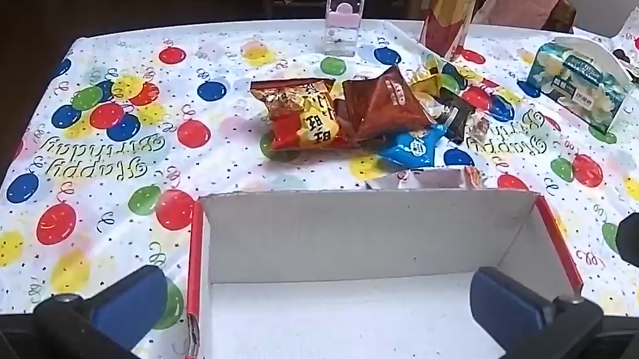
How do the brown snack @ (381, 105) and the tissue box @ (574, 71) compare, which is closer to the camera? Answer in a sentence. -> Of the brown snack @ (381, 105) and the tissue box @ (574, 71), nearest the camera position is the brown snack.
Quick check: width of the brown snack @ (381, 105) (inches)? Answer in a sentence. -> The span of the brown snack @ (381, 105) from edge to edge is 3.4 in.
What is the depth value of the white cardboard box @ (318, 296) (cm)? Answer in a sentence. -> Along the camera's viewing axis, the white cardboard box @ (318, 296) is 39.7 cm out.
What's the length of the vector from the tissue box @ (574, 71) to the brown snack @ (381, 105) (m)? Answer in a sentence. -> The segment joining the tissue box @ (574, 71) and the brown snack @ (381, 105) has a length of 0.349 m.
